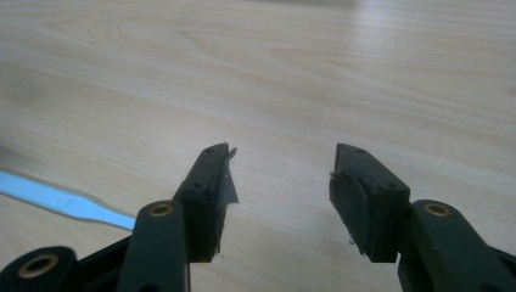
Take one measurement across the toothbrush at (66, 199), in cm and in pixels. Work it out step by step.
Physical size ≈ 1.3 cm
Edges: (62, 213), (69, 192)
Size in pixels = √((69 − 62)² + (213 − 192)²) = 22 px
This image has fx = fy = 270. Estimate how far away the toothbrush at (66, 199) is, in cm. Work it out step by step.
Distance = focal length × physical size ÷ size in pixels = 270 × 1.3 ÷ 22 = 16.0 cm
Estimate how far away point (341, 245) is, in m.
0.130
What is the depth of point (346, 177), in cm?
8.9
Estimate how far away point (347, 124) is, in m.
0.159
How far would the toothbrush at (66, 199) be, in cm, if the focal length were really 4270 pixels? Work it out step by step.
Distance = focal length × physical size ÷ size in pixels = 4270 × 1.3 ÷ 22 = 252.3 cm
